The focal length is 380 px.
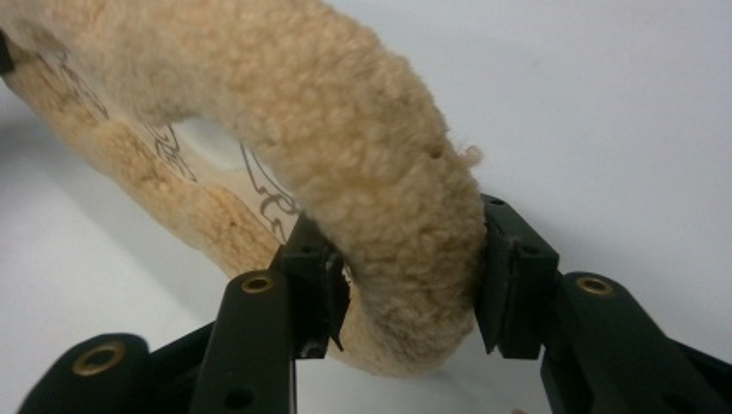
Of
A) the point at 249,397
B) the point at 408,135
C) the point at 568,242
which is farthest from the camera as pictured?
the point at 568,242

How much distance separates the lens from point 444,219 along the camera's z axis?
0.074 m

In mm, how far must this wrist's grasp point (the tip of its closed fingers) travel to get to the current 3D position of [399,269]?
39

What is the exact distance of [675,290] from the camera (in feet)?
0.483

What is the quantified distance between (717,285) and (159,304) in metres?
0.241

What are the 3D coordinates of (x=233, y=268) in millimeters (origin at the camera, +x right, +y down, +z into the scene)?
(-58, 27, 165)

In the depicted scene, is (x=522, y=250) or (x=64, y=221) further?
(x=64, y=221)

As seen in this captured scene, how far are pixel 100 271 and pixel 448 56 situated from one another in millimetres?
235

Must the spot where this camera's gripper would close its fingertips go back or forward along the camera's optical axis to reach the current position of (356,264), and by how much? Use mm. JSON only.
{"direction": "back", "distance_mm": 36}

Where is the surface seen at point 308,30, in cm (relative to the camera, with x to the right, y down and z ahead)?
(-1.0, -3.1, 6.6)

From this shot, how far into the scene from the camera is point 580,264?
158 mm

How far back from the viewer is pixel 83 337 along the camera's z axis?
18.1 centimetres

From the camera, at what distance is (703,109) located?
0.609 feet

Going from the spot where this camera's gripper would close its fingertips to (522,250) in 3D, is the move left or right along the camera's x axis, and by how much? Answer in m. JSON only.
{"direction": "right", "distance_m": 0.022}

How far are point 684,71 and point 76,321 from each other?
340 millimetres

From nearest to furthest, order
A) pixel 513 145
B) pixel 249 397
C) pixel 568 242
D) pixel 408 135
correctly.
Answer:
pixel 249 397, pixel 408 135, pixel 568 242, pixel 513 145

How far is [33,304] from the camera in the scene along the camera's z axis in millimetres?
195

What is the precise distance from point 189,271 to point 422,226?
6.17 inches

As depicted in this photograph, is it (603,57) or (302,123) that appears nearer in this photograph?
(302,123)

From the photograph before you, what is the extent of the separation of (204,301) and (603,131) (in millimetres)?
215

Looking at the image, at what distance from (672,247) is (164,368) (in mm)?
187

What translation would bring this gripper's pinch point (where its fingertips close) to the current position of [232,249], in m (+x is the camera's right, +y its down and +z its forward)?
(-0.067, 0.012, 0.051)

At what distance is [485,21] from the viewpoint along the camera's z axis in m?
0.246

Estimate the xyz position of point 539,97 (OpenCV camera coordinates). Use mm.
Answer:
(96, -60, 207)

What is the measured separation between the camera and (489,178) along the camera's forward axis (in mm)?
186

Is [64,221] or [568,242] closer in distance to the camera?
[568,242]

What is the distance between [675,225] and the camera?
160mm
